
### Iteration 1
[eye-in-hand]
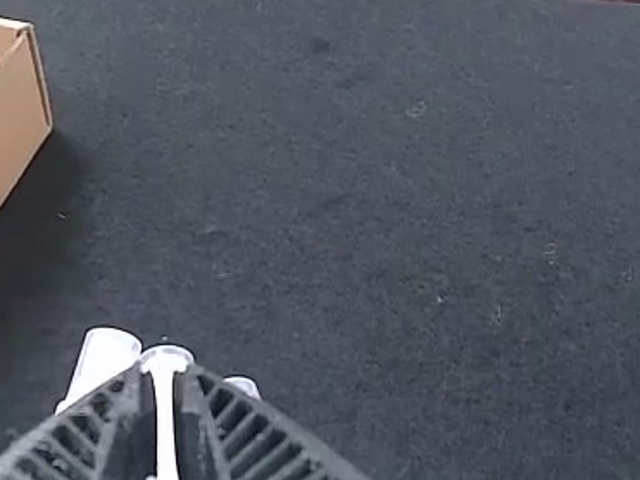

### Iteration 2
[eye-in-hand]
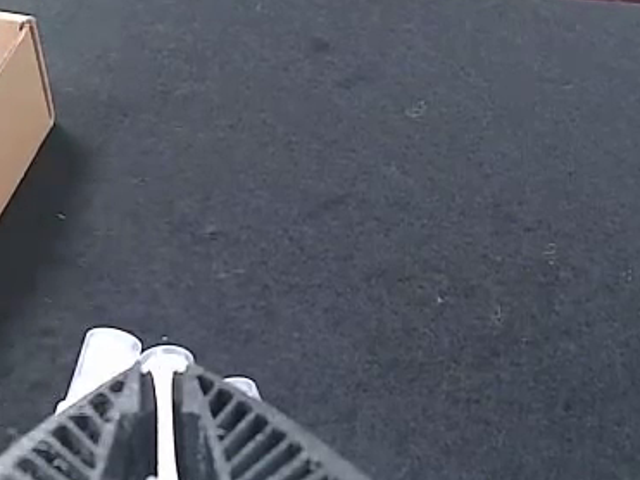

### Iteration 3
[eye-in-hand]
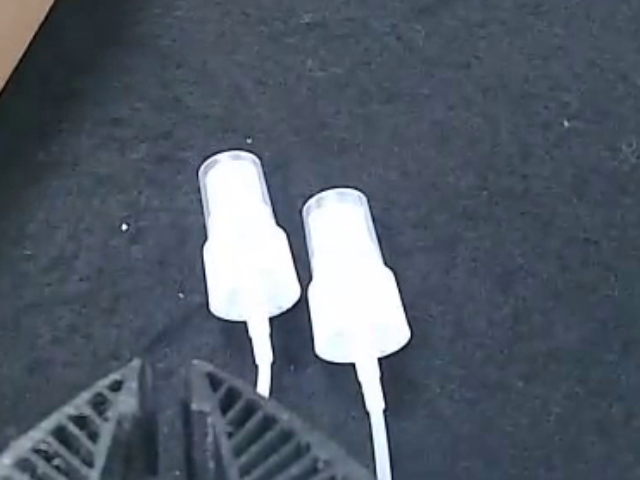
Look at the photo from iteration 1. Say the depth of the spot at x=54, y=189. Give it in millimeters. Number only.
299

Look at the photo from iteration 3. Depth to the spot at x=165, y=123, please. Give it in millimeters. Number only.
233

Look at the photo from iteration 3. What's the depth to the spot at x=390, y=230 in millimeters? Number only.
220

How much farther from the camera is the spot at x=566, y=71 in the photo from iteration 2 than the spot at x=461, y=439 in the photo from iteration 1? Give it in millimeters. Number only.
133

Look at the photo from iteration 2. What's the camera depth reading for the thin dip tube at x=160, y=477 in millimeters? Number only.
121

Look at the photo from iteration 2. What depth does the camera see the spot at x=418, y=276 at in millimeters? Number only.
277

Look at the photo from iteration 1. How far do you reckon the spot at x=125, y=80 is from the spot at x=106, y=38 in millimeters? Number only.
36

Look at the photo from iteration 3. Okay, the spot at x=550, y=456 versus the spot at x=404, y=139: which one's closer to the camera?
spot at x=550, y=456

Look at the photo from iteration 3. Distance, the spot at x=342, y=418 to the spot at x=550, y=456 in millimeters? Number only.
49

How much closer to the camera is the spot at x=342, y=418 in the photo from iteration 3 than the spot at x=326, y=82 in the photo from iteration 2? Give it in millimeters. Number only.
165

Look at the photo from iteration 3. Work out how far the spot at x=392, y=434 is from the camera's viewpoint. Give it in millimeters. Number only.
190

